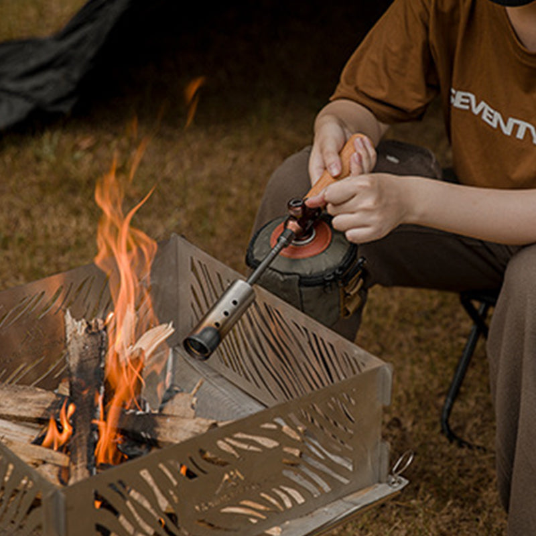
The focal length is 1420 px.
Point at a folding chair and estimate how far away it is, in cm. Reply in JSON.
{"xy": [478, 329], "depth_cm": 232.3}
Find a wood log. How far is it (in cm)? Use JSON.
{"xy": [85, 390], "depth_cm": 184.6}
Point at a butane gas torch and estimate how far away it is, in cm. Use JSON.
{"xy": [244, 289], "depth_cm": 179.9}
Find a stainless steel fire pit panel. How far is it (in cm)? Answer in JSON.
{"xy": [264, 337], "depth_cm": 195.6}
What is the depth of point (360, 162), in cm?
199.0
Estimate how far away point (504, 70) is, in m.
2.03
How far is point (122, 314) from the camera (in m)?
1.98
